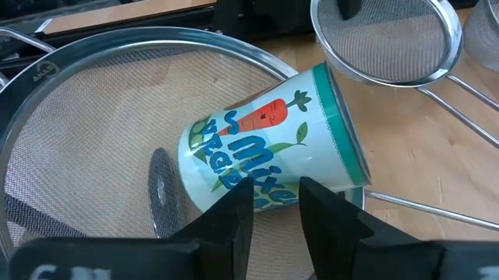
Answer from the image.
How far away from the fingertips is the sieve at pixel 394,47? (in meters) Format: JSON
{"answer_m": 0.163}
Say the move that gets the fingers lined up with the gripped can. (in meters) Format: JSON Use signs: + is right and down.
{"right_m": 0.002, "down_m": -0.018}
